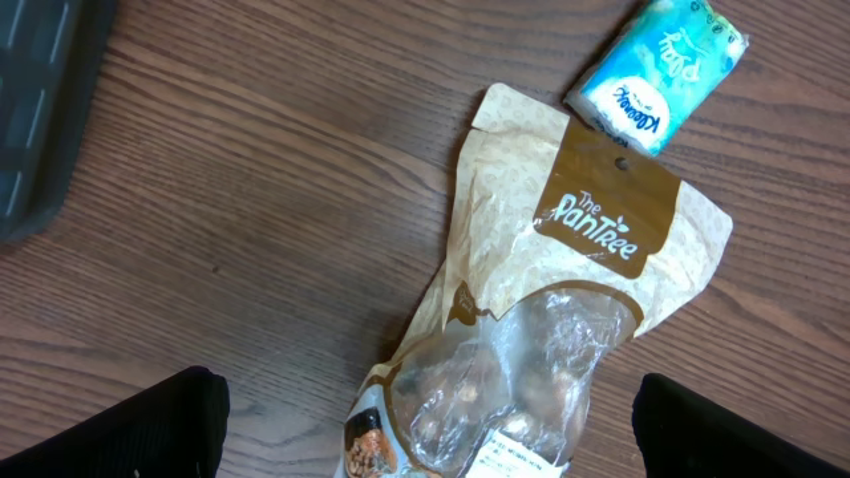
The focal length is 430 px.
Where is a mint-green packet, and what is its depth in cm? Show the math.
Position in the image: (674, 55)
Edges: (618, 37), (698, 106)
Size in pixels = √((698 - 618)² + (106 - 37)²) = 106 px
Real size ≈ 5.2 cm
Depth = focal length × real size / size in pixels = 430 × 5.2 / 106 = 21.1 cm
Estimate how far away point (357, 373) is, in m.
0.25
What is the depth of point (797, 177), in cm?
24.8
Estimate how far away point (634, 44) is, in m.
0.21
